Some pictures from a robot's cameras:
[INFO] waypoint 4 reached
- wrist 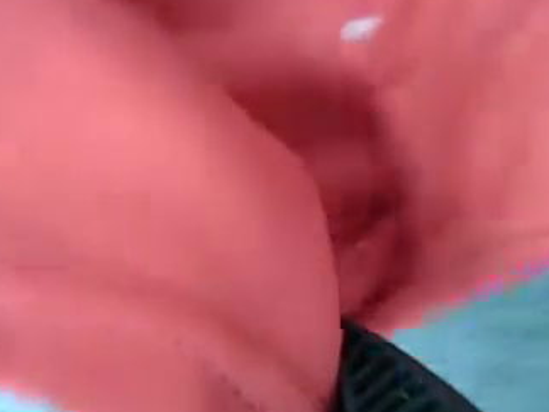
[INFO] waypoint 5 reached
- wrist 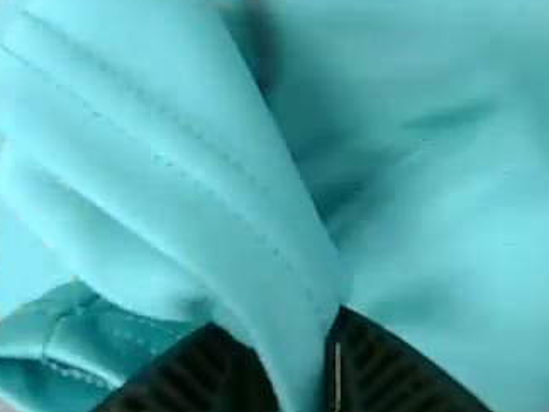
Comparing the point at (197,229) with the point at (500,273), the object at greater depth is the point at (500,273).
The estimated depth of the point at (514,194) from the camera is 169 millimeters.
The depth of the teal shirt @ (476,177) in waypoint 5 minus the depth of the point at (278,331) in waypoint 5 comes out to 53 millimeters.
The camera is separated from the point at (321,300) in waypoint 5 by 123 millimeters.
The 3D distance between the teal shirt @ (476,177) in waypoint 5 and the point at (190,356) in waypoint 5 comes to 87 millimeters.
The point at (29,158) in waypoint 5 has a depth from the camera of 120 millimeters.
